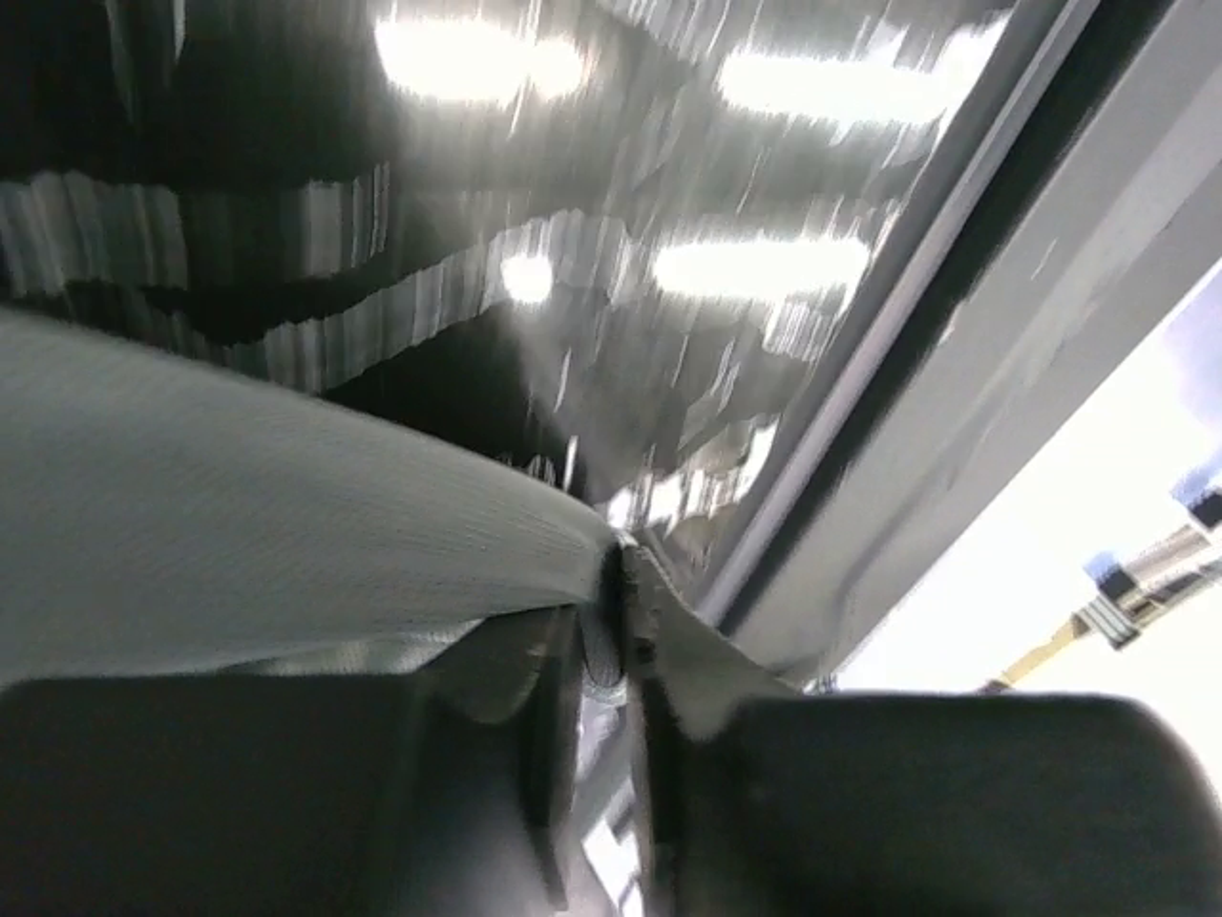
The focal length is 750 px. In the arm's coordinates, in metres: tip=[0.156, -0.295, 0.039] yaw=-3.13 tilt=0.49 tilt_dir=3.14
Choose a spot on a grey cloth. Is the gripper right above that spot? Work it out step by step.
Grey cloth: at (201, 516)
Going straight down, the gripper lands at: (604, 562)
Gap right in the image ≈ -0.058 m
Gap up in the image ≈ 0.044 m
Image right, in the arm's axes = (cos(yaw), sin(yaw)) = (cos(-3.13), sin(-3.13)) = (-1.000, -0.012)
Image up, in the arm's axes = (-sin(yaw), cos(yaw)) = (0.012, -1.000)
Move = gap right * image right + gap up * image up = -0.058 * (-1.000, -0.012) + 0.044 * (0.012, -1.000) = (0.059, -0.043) m
New position = tip + move = (0.156, -0.295) + (0.059, -0.043) = (0.215, -0.338) m
Length of the move = sqrt(0.059^2 + (-0.043)^2) = 0.073 m
Lined up (within 0.02 m)? 0.073 >= 0.02, so no
